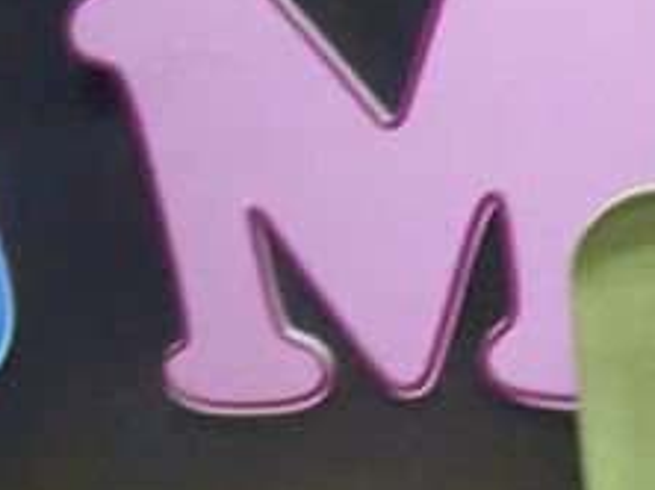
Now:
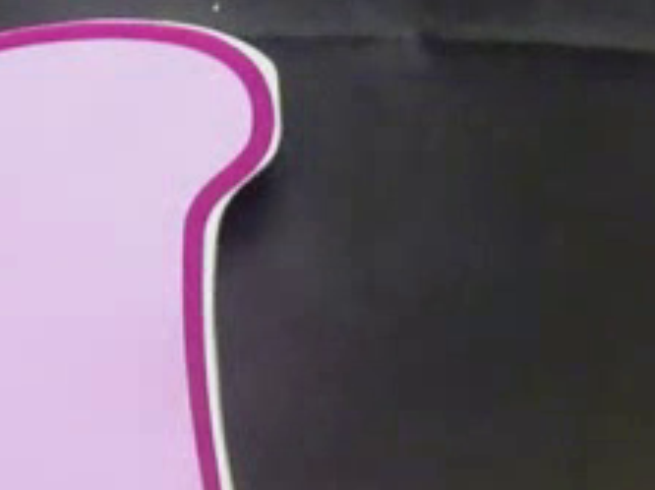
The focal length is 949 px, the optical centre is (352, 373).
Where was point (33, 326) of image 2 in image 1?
[569, 65]
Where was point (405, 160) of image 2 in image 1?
out of view
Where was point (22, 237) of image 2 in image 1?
[560, 6]
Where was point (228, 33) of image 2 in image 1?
out of view
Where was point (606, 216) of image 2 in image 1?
out of view
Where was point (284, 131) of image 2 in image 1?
out of view
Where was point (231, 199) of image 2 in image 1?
out of view
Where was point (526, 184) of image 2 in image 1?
out of view
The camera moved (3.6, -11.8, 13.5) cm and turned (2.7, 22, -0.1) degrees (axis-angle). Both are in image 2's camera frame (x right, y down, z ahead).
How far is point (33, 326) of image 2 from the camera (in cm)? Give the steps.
Same point in image 1: (569, 65)
Lens distortion: too large to triangulate
Depth ≈ 26.9 cm
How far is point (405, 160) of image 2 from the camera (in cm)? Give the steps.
Same point in image 1: out of view, so can't triangulate
Depth ≈ 24.8 cm
